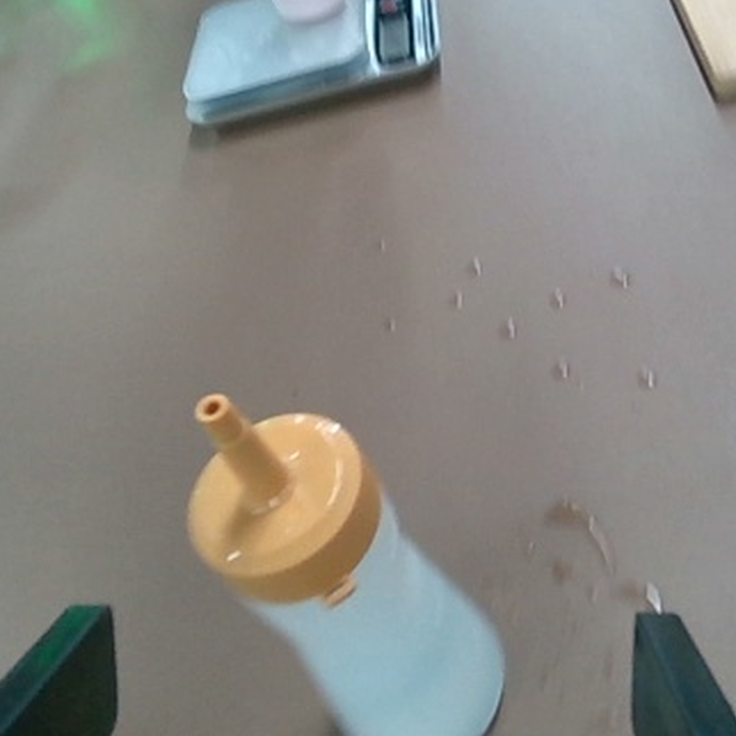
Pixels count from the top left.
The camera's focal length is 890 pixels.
Would the orange cap go between two walls 10 centimeters apart?
(1) Yes
(2) No
Answer: 1
